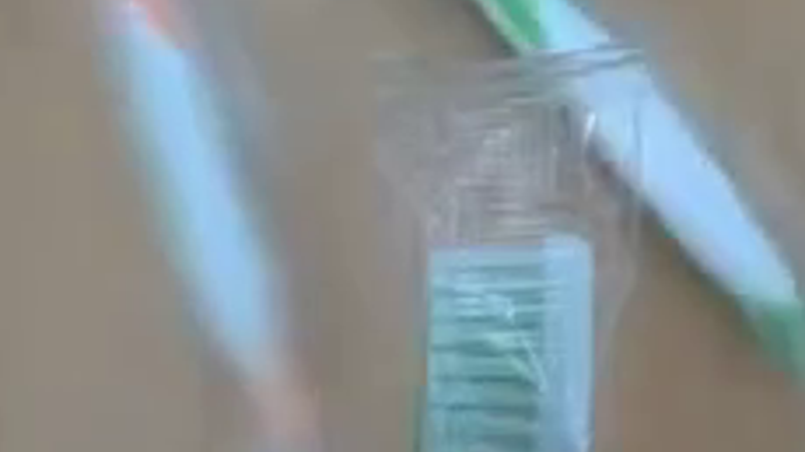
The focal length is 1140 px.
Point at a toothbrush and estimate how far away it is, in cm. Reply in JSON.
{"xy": [173, 120], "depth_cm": 17.6}
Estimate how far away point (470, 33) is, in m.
0.182
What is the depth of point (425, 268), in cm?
17.4
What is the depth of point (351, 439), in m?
0.170
